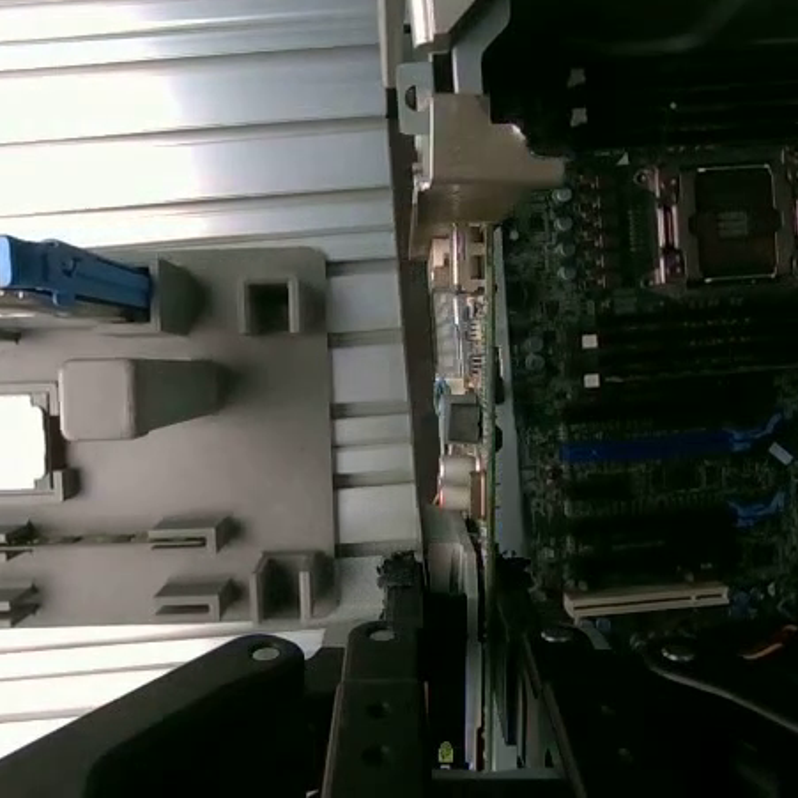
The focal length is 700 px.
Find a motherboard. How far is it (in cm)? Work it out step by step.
Pixel: (745, 321)
Edges: (742, 144), (747, 614)
Size in the image = sqrt((747 - 742)^2 + (614 - 144)^2) = 470 px
True size: about 25.4 cm
Depth = focal length * true size / size in the image = 700 * 25.4 / 470 = 37.8 cm
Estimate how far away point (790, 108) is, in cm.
36.9
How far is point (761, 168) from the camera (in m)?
0.368
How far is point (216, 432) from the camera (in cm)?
38.6
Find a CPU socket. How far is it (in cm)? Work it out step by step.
Pixel: (729, 227)
Edges: (721, 151), (732, 287)
Size in the image = sqrt((732 - 721)^2 + (287 - 151)^2) = 136 px
True size: about 7.3 cm
Depth = focal length * true size / size in the image = 700 * 7.3 / 136 = 37.6 cm
